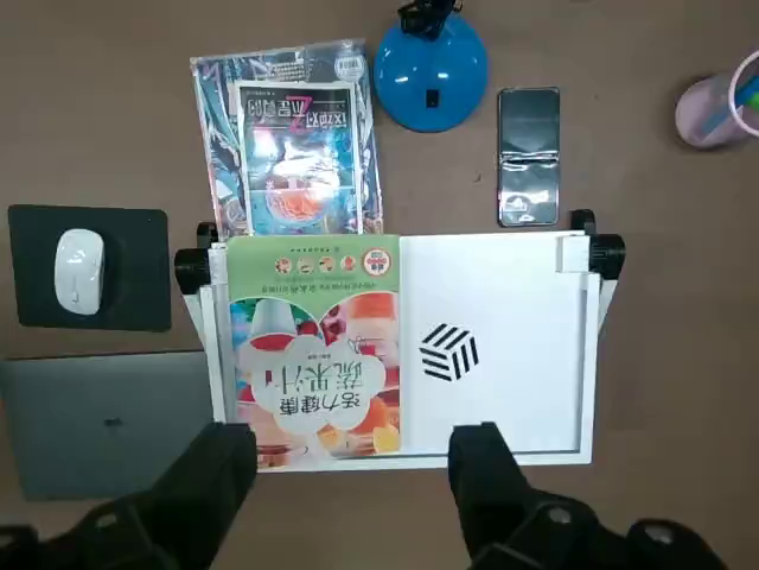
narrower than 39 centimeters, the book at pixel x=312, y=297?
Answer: yep
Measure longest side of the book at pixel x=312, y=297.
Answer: 24.2 centimeters end to end.
